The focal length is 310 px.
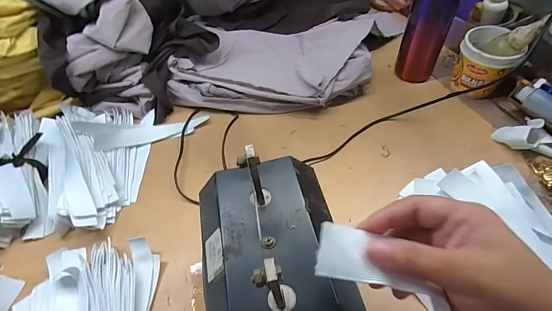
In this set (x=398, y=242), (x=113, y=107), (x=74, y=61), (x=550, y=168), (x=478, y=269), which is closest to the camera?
(x=478, y=269)

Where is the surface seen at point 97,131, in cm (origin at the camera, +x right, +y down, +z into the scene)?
(-32.2, -4.2, 55.3)

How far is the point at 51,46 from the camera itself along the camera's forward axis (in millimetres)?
532

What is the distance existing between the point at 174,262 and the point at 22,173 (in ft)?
0.960

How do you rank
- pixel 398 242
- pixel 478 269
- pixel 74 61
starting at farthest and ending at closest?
1. pixel 74 61
2. pixel 398 242
3. pixel 478 269

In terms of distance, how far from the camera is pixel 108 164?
0.516 m

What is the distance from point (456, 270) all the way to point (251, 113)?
470 mm

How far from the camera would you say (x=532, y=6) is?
1.976 feet

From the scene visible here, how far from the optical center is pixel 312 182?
0.321m

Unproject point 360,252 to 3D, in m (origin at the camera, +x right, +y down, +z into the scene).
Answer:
(0.051, 0.059, 0.185)

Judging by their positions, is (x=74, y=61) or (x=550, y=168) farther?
(x=74, y=61)

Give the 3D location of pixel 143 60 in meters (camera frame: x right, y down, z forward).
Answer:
(-0.258, -0.184, 0.607)

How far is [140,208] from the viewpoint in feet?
1.580

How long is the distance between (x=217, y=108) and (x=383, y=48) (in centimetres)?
41.1

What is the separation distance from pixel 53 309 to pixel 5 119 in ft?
1.222

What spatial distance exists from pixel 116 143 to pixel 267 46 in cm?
36.5

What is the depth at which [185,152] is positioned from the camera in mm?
540

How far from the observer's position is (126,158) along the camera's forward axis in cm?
53.9

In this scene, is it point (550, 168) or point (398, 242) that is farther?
point (550, 168)

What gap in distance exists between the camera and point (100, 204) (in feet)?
1.507

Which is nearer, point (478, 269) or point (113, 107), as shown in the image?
point (478, 269)

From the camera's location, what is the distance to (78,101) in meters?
0.623

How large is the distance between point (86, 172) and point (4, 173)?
0.123 meters
